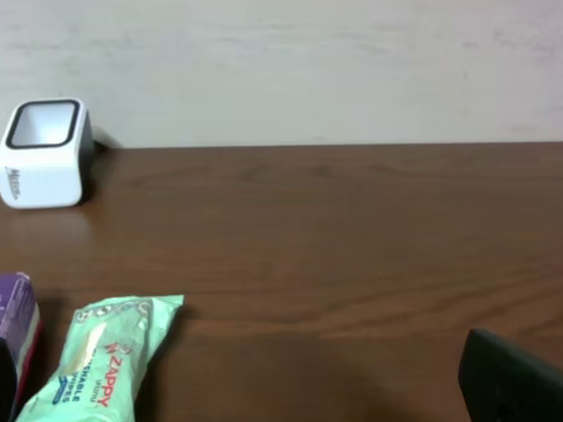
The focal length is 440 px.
Identify the one closer to the camera: the point at (10, 398) or the point at (323, 146).
The point at (10, 398)
What's the camera's distance to the point at (215, 81)?
About 0.557 meters
I want to know how far the point at (198, 10) is from the camera.
About 0.513 meters
Is the gap between the camera and the point at (384, 103) smaller than 1 meter?
Yes
In this picture, how far from the camera is the point at (97, 241)?
About 0.406 meters
What's the distance from my viewpoint to the point at (155, 14)?
About 0.510 meters
Measure how far the point at (198, 10) and the point at (384, 103) are from each other.
About 0.260 meters
